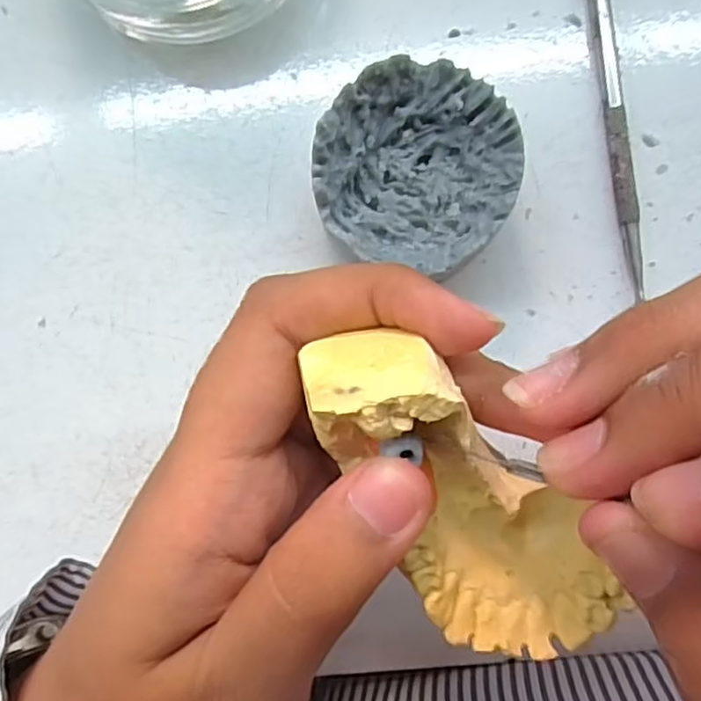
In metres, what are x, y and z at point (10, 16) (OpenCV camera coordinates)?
(-0.096, -0.094, 0.180)

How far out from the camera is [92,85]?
0.588 feet

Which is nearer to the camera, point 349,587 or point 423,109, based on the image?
point 349,587

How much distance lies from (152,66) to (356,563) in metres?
0.149

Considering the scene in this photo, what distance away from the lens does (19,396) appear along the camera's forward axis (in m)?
0.184

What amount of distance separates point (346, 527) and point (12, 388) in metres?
0.130

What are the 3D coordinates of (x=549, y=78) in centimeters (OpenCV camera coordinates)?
(5.4, -7.3, 17.3)

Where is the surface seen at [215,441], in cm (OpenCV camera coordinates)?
(-2.3, 1.6, 10.8)

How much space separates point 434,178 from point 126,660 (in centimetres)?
13.0

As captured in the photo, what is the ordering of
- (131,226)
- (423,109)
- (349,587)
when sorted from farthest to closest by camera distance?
1. (131,226)
2. (423,109)
3. (349,587)

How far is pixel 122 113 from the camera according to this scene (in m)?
0.179

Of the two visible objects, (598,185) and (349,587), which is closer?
(349,587)

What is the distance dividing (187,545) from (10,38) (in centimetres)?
15.8

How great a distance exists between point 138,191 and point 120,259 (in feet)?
0.065

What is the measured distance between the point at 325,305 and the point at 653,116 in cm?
11.9

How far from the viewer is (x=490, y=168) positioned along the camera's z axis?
157 millimetres

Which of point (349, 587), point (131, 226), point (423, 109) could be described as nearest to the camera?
point (349, 587)

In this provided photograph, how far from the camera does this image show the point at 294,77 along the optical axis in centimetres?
17.6

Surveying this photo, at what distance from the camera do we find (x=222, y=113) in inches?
7.00

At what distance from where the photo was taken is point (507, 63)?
0.174 metres

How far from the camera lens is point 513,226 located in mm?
175

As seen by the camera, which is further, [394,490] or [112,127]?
[112,127]

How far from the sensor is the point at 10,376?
18.4cm
